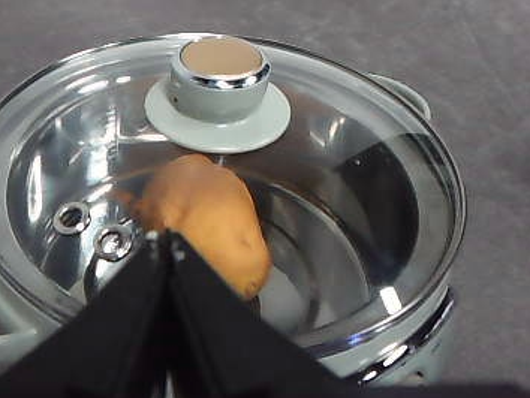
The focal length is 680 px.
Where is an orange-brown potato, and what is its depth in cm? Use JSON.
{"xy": [195, 196], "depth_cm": 36.2}
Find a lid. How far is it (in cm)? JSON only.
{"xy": [345, 169], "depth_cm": 40.6}
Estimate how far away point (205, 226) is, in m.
0.345
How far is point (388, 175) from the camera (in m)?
0.373
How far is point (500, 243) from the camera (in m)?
0.485
